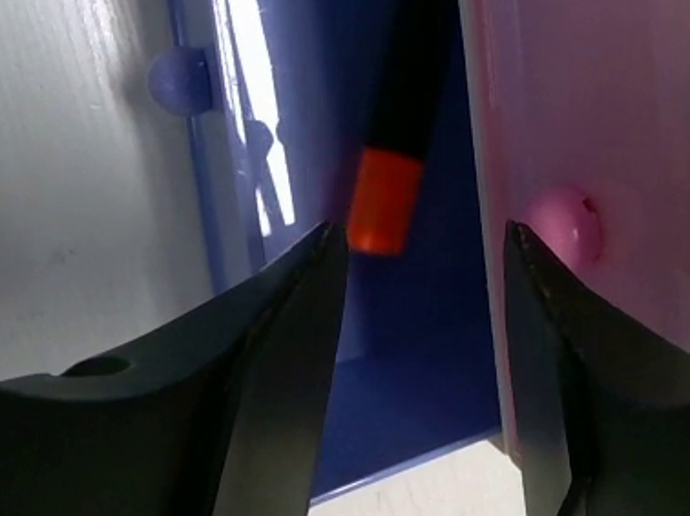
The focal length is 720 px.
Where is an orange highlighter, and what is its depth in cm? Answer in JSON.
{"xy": [406, 108], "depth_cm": 24.4}
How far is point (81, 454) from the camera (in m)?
0.049
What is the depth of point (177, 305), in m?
0.235
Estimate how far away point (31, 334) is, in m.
0.216
